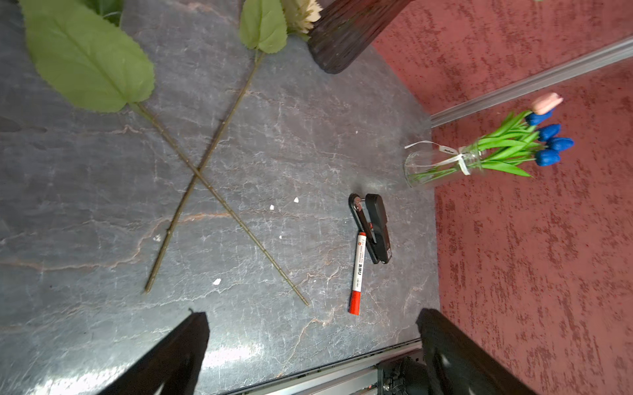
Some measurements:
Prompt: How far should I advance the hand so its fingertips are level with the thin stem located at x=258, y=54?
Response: 34.5 cm forward.

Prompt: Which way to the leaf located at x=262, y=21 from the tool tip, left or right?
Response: I'm going with left.

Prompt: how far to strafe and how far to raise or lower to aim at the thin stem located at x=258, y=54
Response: 8.7 cm to the left and 11.7 cm up.

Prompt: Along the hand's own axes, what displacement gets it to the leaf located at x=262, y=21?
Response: The TCP reaches the leaf located at x=262, y=21 after a tool-frame translation of 7.5 cm to the left, 15.5 cm up and 33.6 cm forward.

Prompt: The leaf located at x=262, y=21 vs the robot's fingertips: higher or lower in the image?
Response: In the image, the leaf located at x=262, y=21 appears higher than the robot's fingertips.

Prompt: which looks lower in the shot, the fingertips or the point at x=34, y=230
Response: The fingertips are lower in the shot.

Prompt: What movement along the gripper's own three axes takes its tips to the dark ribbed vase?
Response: It's 6.5 cm to the right, 16.4 cm up and 38.9 cm forward.

